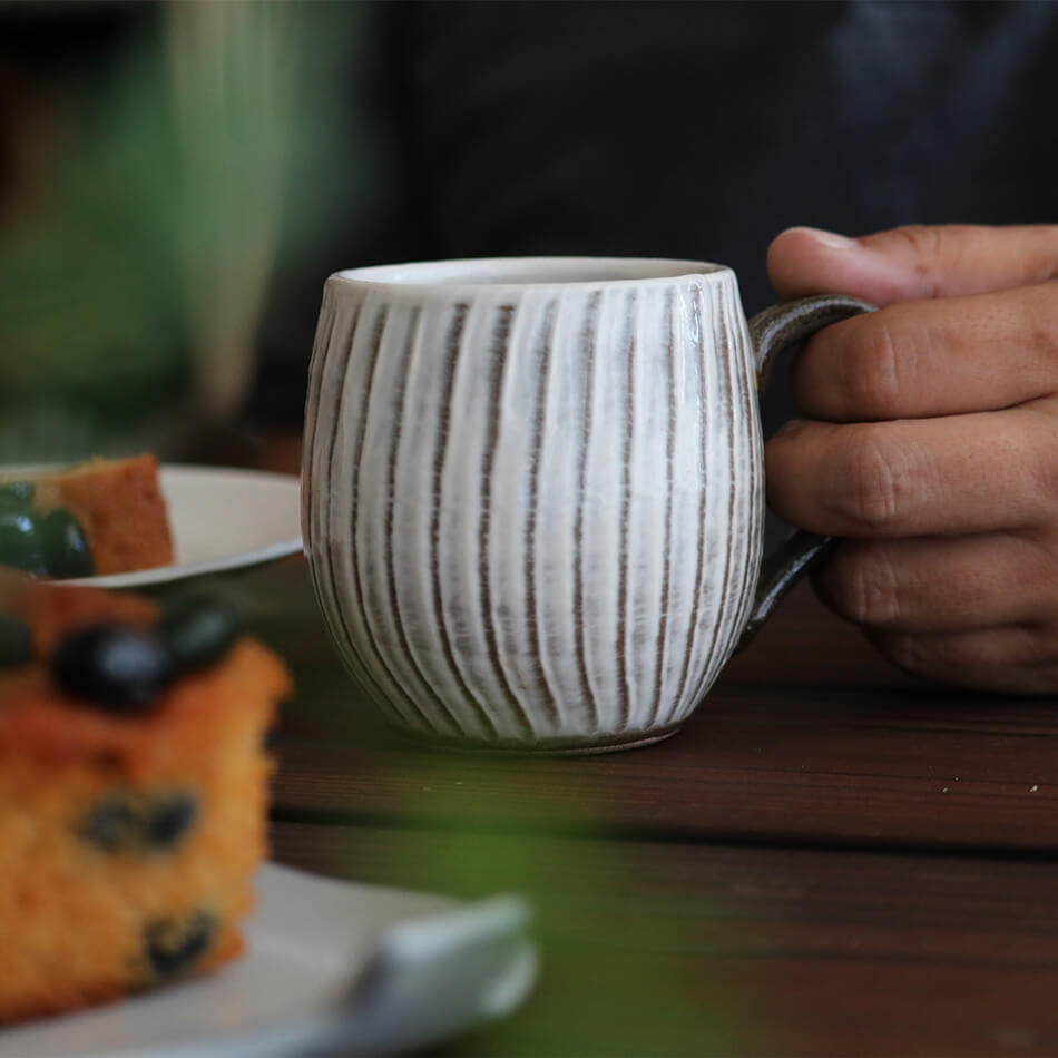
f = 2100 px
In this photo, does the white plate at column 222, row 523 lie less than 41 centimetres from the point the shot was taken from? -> nope
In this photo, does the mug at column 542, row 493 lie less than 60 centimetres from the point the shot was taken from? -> yep
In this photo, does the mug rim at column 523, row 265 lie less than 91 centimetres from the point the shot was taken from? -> yep
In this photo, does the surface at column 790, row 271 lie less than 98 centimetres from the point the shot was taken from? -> yep
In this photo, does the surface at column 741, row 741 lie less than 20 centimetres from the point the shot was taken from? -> nope
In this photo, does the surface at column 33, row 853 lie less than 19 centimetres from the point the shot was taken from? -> nope
